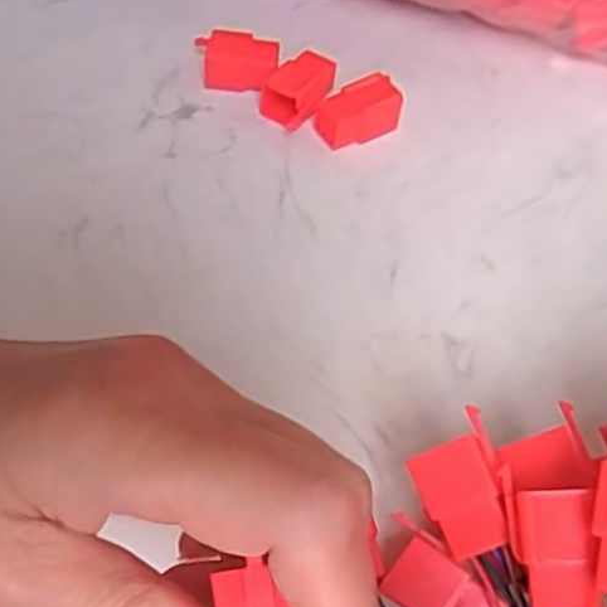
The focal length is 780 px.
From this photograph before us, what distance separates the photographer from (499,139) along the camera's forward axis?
35.5 cm

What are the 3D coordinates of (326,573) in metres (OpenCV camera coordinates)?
(0.004, 0.045, 0.128)

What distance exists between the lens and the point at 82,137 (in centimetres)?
33.9

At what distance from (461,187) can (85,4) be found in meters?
0.205

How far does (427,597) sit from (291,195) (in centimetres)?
17.3

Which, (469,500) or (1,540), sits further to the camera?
(469,500)

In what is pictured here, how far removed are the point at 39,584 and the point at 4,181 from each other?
0.727 ft

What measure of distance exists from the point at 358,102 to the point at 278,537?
9.37 inches

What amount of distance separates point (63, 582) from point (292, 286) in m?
0.171

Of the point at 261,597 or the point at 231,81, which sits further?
the point at 231,81

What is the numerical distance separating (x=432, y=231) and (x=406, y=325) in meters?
0.048

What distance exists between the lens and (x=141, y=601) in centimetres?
14.5

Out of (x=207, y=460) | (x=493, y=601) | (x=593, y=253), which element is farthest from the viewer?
(x=593, y=253)

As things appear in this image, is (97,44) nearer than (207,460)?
No

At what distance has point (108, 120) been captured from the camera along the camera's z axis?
0.347m

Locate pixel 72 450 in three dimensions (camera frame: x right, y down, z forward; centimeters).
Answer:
(-4.1, 2.6, 13.4)

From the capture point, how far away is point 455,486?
8.41 inches

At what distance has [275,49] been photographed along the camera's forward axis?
36.2cm

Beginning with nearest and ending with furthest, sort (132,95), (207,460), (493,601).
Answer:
1. (207,460)
2. (493,601)
3. (132,95)

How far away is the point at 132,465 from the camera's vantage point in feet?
0.432

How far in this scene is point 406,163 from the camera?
1.126 feet

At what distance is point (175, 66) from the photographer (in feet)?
1.214

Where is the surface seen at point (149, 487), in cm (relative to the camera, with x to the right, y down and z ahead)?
(-2.7, 3.2, 13.2)
